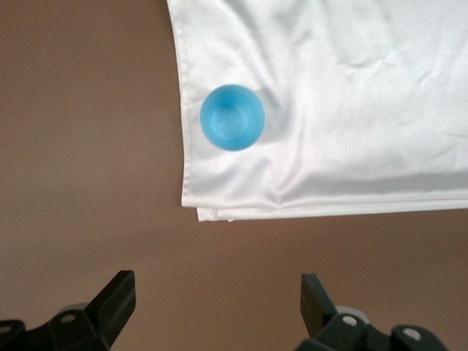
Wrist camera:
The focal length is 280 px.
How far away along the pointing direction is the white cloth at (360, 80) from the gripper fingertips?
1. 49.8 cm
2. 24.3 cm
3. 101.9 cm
2
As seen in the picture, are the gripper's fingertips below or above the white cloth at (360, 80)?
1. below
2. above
1
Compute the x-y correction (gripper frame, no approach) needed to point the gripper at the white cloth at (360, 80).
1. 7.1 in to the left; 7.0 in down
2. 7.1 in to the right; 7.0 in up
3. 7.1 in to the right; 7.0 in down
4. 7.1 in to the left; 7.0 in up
2
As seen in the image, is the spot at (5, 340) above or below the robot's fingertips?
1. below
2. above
1
